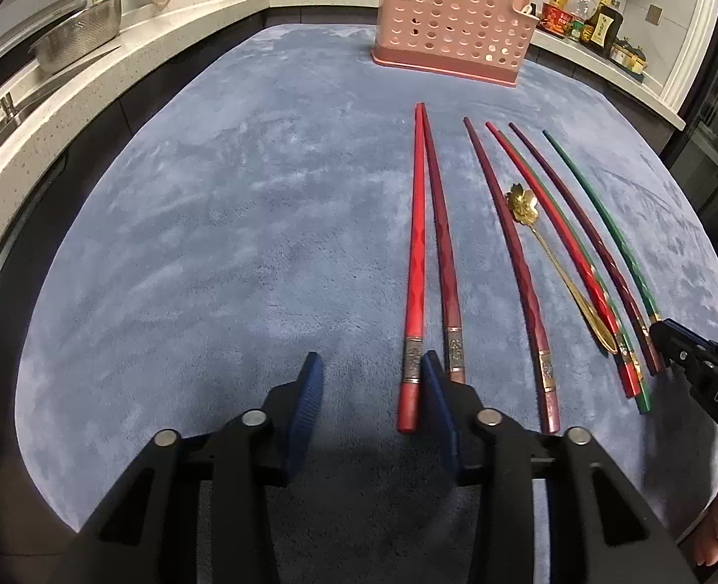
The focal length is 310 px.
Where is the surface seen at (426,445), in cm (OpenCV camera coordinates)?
(2.6, 6.1, 11.0)

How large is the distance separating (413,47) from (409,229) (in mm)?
256

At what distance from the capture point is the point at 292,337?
0.13 m

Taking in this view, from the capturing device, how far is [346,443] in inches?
4.33

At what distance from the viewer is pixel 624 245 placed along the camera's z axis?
0.17 m

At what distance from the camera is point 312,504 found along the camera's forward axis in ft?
0.32

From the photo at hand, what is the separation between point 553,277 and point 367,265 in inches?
4.22

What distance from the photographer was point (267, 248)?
0.492 feet

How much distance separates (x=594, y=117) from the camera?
29.5 centimetres

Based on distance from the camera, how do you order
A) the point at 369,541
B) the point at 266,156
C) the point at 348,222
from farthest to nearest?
the point at 266,156 → the point at 348,222 → the point at 369,541

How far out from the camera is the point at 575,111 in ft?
0.95

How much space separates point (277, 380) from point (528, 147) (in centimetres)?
25.8

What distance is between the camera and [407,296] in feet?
0.46

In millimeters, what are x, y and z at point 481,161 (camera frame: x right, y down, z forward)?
(87, -93, 194)

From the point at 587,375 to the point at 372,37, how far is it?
0.48 meters

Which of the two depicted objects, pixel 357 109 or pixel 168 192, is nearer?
pixel 168 192

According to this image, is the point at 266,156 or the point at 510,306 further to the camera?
the point at 266,156

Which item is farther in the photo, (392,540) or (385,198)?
(385,198)

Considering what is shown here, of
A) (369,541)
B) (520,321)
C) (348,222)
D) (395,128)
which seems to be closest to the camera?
(369,541)

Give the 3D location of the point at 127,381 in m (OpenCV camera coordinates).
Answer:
(-0.110, 0.044, 0.112)

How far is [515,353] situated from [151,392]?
0.17 meters

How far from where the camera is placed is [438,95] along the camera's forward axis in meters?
0.25

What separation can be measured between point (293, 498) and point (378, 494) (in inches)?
1.30
